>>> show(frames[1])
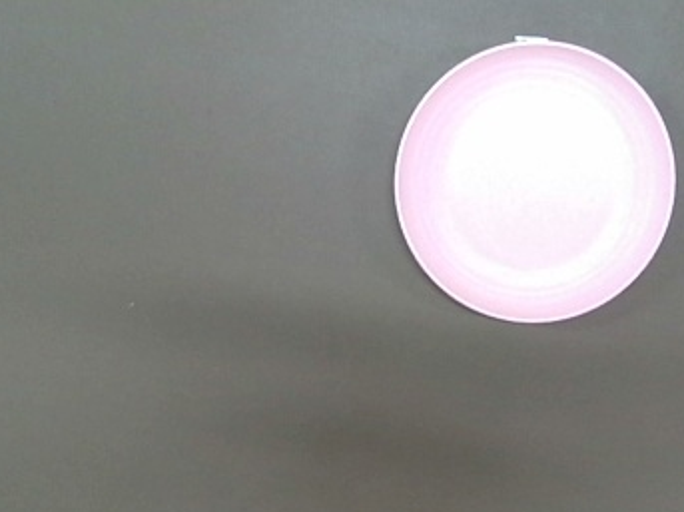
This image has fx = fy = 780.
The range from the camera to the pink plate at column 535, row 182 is 21.8 inches.
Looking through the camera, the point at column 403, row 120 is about 22.2 inches away.
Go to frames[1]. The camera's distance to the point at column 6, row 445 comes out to 24.8 inches.
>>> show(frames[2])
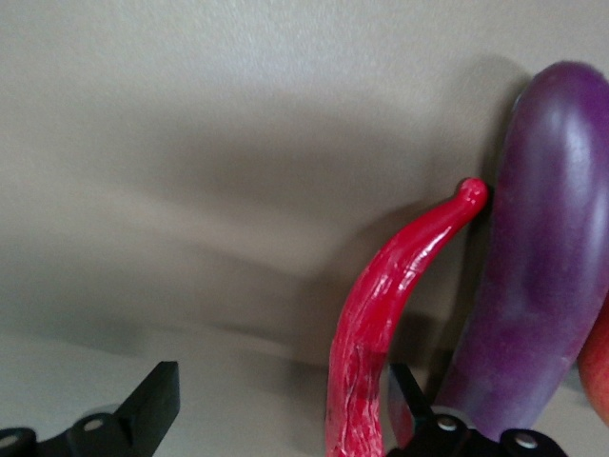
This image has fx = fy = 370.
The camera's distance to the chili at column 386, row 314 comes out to 5.8 inches.
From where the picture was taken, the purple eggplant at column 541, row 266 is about 4.9 inches away.
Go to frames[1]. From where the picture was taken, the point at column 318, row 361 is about 23.3 inches away.
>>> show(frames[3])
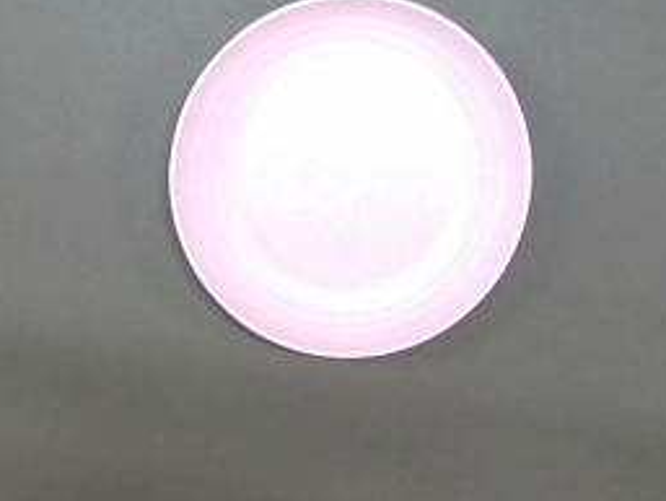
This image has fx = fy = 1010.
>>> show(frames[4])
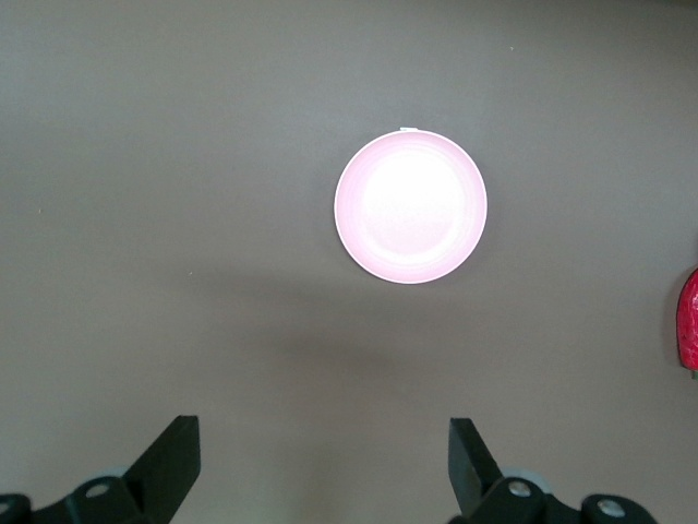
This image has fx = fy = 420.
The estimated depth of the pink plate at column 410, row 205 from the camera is 22.2 inches.
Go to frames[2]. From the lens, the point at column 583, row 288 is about 4.8 inches away.
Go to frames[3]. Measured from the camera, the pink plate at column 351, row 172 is 22.6 inches away.
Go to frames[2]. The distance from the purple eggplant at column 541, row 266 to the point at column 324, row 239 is 3.1 inches.
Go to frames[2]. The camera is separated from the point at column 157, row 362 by 6.7 inches.
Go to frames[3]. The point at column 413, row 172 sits 22.7 inches from the camera.
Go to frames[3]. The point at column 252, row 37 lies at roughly 21.6 inches from the camera.
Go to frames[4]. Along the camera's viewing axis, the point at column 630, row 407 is 24.0 inches out.
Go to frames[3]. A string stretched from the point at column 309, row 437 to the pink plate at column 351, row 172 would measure 6.1 inches.
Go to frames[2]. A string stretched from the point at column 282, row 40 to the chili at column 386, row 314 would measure 4.2 inches.
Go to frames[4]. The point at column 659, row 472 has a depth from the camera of 24.6 inches.
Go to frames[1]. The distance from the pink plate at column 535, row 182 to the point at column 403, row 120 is 4.2 inches.
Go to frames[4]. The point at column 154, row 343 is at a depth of 23.7 inches.
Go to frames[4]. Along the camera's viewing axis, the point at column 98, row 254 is 23.0 inches out.
